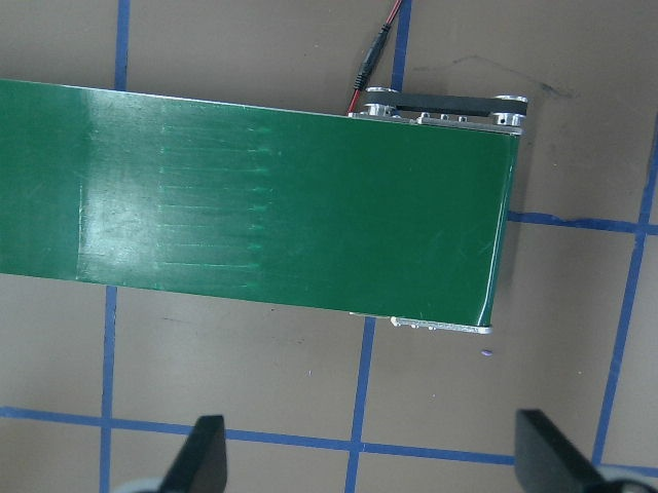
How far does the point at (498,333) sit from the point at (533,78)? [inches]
That's roughly 9.2 inches.
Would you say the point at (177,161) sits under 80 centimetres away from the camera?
yep
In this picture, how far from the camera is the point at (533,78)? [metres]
Approximately 0.416 metres.
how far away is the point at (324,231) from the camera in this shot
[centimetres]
I'd say 36.8 centimetres.
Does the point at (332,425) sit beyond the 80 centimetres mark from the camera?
nope
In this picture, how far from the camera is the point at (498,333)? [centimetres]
Estimated at 45.1 centimetres.
